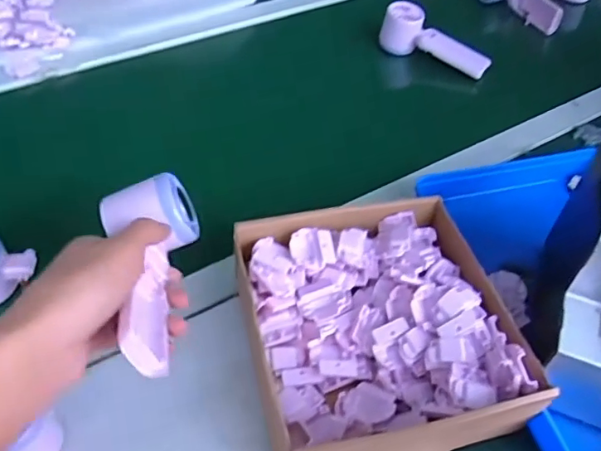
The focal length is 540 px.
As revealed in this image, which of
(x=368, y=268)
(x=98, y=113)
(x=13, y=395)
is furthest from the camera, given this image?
(x=98, y=113)

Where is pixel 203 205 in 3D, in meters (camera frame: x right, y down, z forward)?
(-0.169, -0.036, 0.953)

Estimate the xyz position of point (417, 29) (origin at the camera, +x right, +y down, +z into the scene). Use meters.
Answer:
(0.171, -0.286, 0.779)

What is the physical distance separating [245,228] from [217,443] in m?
0.17

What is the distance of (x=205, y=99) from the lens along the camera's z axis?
0.93 meters

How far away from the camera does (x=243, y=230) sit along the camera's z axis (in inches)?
18.01

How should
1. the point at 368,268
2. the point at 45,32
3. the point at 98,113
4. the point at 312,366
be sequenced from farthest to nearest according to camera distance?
the point at 98,113 > the point at 45,32 > the point at 368,268 > the point at 312,366

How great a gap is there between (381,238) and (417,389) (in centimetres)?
13.3

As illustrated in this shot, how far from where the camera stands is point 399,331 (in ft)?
1.37

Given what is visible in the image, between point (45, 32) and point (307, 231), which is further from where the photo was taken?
point (45, 32)

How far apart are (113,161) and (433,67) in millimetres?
534

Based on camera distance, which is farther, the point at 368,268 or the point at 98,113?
the point at 98,113

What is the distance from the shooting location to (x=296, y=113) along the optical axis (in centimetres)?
92.2

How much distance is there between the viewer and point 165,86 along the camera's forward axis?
910 millimetres

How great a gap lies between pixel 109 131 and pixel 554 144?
2.207 ft

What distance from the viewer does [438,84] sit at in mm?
799

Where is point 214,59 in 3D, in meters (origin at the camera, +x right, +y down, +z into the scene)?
(-0.144, -0.279, 0.915)

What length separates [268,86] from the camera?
3.026 ft

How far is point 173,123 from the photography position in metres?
0.93

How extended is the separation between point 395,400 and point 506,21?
77.4 cm

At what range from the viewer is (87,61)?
775mm

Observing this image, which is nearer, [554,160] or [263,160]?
[554,160]

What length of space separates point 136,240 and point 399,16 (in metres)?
0.59
